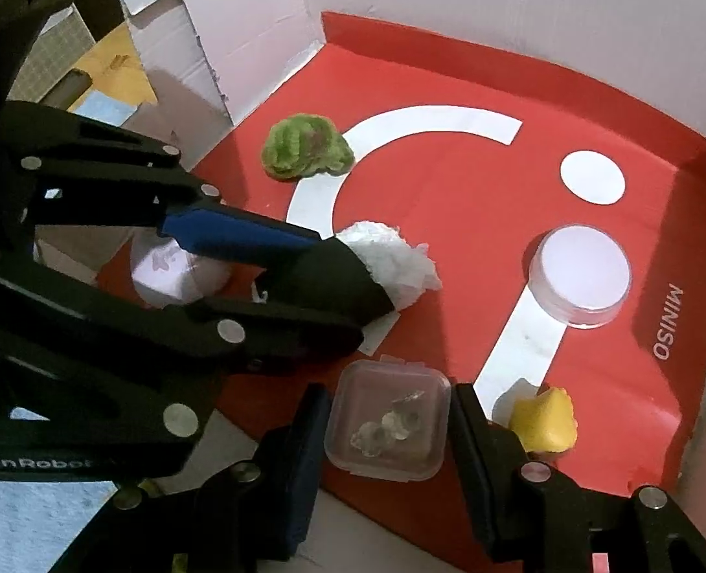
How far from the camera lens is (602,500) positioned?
63 mm

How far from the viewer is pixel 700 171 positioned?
0.13 metres

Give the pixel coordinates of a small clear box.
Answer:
(387, 422)

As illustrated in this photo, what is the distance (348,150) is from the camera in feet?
0.54

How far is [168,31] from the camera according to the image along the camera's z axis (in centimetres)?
14.6

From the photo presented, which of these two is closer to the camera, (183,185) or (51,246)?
(183,185)

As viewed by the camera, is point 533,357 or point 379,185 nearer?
point 533,357

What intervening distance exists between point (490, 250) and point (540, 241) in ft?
0.07

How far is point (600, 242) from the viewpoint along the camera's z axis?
12.7 centimetres

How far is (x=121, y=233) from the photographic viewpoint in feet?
0.58

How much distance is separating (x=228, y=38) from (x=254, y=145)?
6.2cm

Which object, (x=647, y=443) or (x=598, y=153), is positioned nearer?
(x=647, y=443)

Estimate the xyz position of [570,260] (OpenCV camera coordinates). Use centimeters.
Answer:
(7.6, -0.9, 12.6)

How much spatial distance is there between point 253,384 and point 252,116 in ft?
0.49

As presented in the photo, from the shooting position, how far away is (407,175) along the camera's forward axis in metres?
0.17

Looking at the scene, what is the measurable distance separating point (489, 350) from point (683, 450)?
0.275 feet

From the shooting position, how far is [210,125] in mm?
200

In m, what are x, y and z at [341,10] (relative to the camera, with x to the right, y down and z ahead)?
(-0.010, -0.163, 0.197)
